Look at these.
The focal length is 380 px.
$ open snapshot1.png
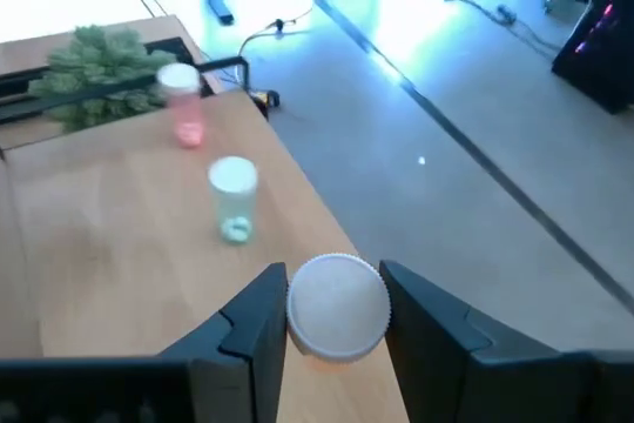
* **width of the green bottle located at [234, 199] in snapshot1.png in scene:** 0.023 m
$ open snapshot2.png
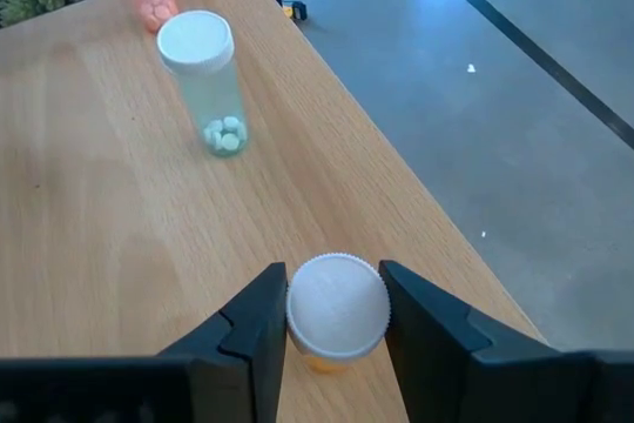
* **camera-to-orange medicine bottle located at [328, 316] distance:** 0.091 m
